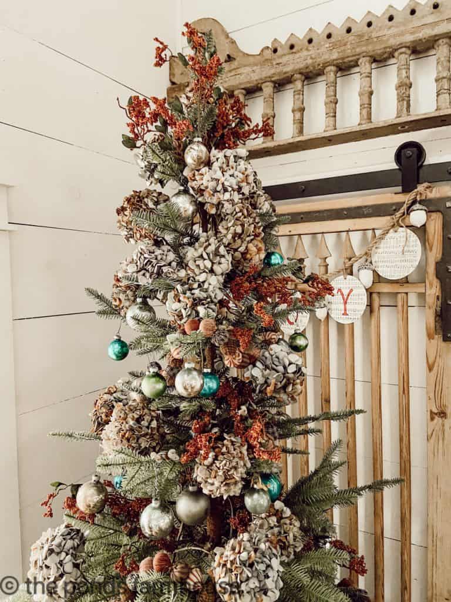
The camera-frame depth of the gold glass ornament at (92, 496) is 3.4 ft.
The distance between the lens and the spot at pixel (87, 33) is 5.0 ft.
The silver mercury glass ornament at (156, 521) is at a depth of 3.1 ft.
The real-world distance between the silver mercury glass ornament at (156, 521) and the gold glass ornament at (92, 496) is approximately 0.5 ft.
